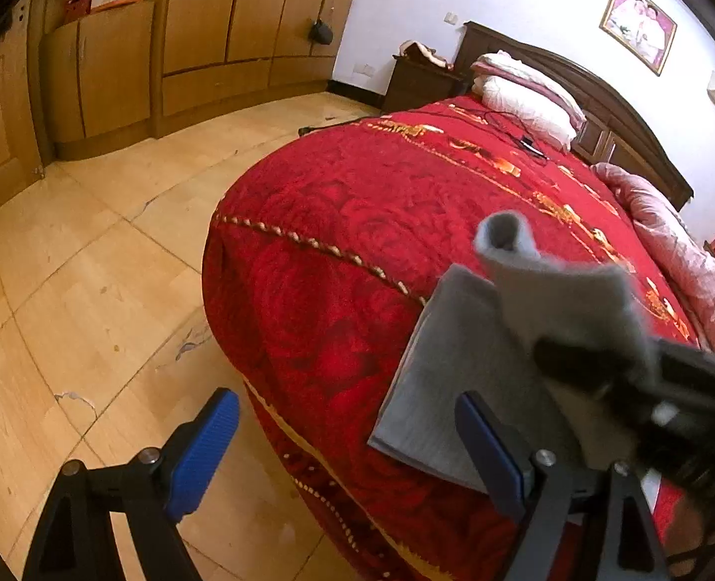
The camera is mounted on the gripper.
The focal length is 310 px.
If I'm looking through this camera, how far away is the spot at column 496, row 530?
About 11.9 centimetres.

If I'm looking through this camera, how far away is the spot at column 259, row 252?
About 23.5 centimetres.

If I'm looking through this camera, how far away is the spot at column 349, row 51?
About 196.2 centimetres.

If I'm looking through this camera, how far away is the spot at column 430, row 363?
About 17.2 centimetres.

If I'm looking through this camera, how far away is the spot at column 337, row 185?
About 26.3 centimetres.

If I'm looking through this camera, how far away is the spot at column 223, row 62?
About 116.6 centimetres.

